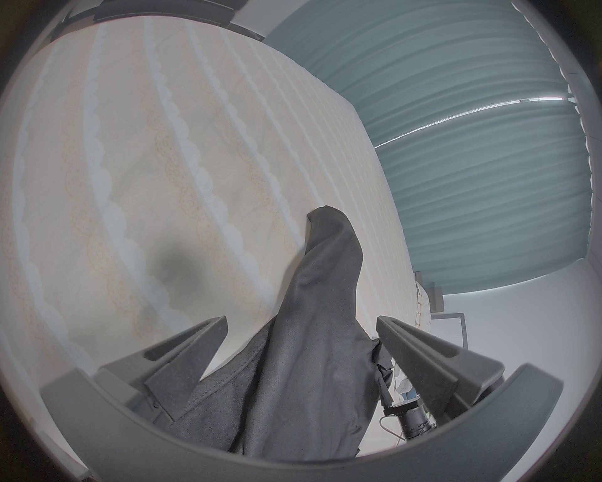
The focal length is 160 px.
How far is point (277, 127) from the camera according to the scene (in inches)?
8.42

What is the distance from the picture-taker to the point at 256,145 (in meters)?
0.18

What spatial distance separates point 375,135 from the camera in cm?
109.3

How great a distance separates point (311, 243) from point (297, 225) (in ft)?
0.11

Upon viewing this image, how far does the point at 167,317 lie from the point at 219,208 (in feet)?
0.32

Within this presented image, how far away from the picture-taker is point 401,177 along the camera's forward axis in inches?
45.49

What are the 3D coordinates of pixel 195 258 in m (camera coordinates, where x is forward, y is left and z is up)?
(0.110, 0.080, -0.014)

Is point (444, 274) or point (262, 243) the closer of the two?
point (262, 243)

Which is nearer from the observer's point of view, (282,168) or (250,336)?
(250,336)

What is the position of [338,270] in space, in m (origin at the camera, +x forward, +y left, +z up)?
(0.197, -0.048, -0.037)

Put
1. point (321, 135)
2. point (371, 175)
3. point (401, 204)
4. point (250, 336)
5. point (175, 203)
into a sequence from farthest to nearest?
1. point (401, 204)
2. point (371, 175)
3. point (321, 135)
4. point (250, 336)
5. point (175, 203)

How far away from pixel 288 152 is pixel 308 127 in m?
0.13

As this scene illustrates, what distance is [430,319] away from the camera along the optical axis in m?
1.16

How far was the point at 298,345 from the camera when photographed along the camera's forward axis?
14.9 centimetres

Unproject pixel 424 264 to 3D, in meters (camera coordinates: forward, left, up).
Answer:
(1.411, -1.274, -0.245)

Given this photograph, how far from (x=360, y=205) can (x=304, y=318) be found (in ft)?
1.10

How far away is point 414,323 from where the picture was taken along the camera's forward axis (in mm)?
877

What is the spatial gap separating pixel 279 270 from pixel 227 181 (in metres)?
0.10

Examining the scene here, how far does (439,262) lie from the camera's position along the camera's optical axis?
1.31 metres

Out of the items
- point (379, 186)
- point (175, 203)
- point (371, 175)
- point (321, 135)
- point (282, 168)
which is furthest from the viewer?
point (379, 186)

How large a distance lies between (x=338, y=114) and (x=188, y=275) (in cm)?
67.8

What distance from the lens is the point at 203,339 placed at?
0.214ft

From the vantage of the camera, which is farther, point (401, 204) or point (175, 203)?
point (401, 204)
